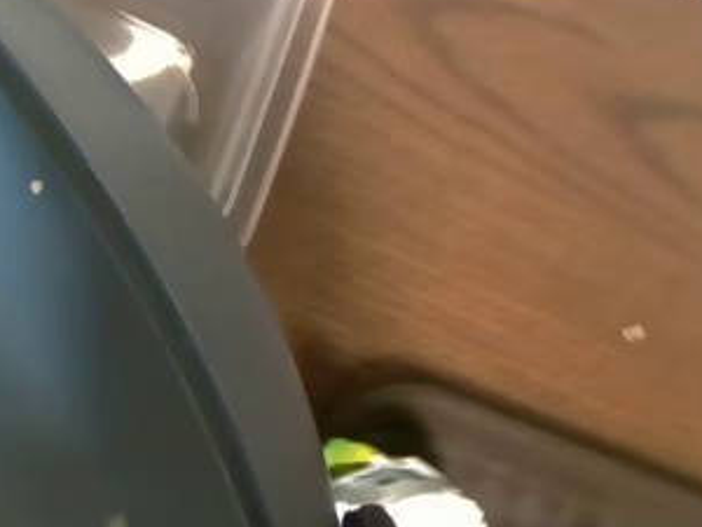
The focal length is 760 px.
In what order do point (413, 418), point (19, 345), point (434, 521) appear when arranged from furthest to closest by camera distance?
point (413, 418)
point (434, 521)
point (19, 345)

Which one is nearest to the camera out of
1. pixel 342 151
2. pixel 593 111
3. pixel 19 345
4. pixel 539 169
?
pixel 19 345

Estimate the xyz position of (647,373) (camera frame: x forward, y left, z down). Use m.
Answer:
(0.331, -0.127, 0.047)

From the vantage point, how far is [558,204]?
0.339 m

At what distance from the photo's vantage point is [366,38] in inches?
12.79

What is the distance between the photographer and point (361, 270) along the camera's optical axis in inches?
11.43

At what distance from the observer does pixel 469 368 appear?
0.295 meters

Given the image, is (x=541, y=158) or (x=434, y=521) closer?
(x=434, y=521)

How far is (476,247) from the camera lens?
0.315m

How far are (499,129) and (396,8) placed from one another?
0.070m

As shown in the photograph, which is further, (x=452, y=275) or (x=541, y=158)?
(x=541, y=158)

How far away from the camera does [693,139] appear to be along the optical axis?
38.7 centimetres

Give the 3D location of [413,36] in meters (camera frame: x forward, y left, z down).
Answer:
(0.335, -0.027, -0.099)

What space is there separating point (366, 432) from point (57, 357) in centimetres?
16.7

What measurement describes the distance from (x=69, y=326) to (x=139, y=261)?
5.4 cm

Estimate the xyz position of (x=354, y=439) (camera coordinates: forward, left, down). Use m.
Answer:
(0.264, -0.001, 0.061)

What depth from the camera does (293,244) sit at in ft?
0.927

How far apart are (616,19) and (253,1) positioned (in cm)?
19.3

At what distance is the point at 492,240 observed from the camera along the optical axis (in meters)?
0.319

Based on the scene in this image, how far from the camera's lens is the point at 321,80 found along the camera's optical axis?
309 mm

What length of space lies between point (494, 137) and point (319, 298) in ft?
0.379

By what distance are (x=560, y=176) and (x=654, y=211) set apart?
53mm

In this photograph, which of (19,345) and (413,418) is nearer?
(19,345)
